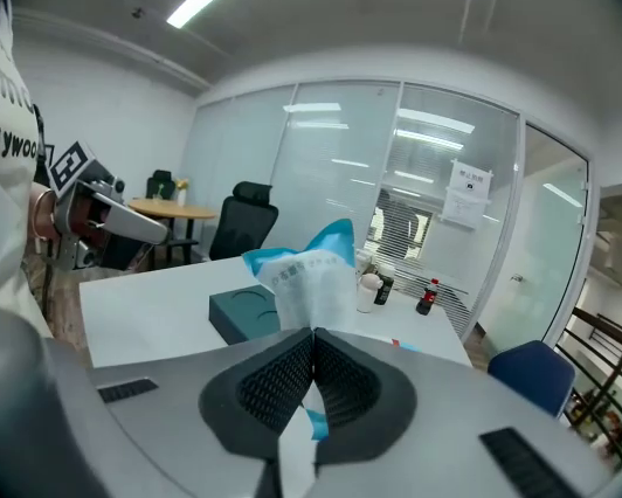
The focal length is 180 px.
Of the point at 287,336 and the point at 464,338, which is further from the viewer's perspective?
the point at 464,338

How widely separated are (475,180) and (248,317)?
161.0 cm

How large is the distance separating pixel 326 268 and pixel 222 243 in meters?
1.369

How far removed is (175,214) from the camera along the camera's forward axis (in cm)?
132.0

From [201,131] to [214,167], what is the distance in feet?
2.911

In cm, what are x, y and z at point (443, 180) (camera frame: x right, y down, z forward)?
(98.7, -50.3, 107.0)

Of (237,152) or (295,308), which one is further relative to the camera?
(237,152)

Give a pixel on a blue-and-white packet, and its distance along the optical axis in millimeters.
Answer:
[308, 277], 117 millimeters

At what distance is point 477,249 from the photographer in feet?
3.328

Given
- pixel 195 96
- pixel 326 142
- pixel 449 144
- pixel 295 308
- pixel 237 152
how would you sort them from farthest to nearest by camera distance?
pixel 195 96 → pixel 237 152 → pixel 326 142 → pixel 449 144 → pixel 295 308

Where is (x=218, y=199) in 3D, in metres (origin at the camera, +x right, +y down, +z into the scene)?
(-1.211, -0.638, 2.094)

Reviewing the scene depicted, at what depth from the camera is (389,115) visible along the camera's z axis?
45.99 inches

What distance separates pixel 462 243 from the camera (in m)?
1.063

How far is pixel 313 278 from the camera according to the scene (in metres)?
0.117

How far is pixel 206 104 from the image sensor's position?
7.122 ft

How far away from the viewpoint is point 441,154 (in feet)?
3.446

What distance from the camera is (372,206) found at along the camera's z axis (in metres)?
1.329

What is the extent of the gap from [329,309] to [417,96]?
1829 millimetres
